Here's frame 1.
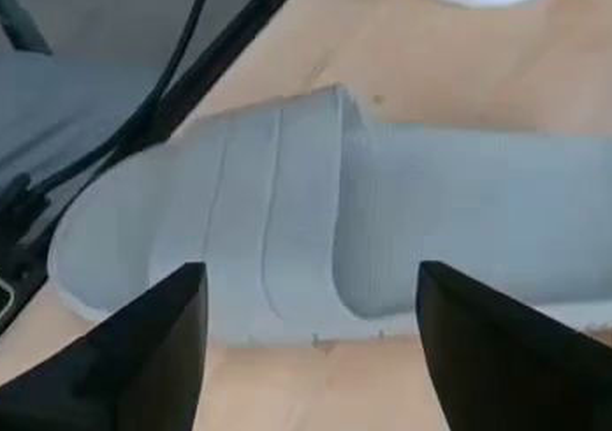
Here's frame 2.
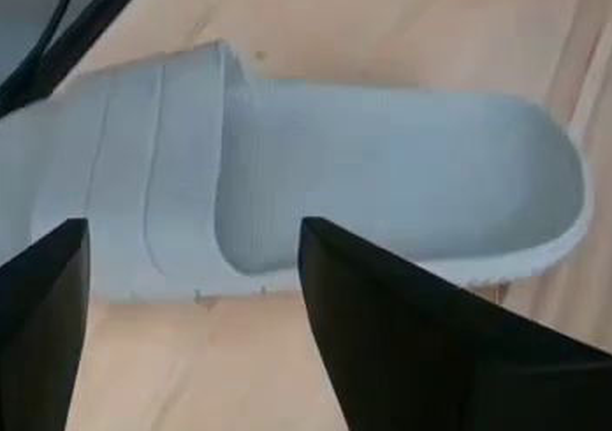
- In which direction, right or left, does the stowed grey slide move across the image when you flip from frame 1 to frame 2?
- left
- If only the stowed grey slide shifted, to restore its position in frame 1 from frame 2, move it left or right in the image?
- right
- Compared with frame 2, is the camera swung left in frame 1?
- yes
